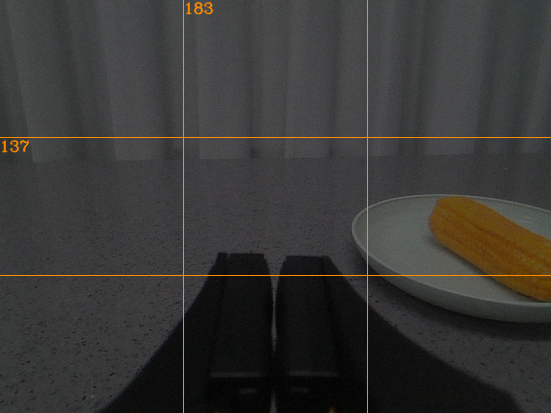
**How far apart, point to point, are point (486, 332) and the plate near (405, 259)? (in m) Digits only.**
0.094

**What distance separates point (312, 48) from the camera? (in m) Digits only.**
0.660

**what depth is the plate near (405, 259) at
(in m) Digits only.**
0.349

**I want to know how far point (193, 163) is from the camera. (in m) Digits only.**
0.697

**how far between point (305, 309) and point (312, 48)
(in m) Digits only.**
0.620

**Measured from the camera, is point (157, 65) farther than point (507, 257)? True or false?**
True.

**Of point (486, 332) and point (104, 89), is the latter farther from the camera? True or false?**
True.

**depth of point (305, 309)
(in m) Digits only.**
0.092

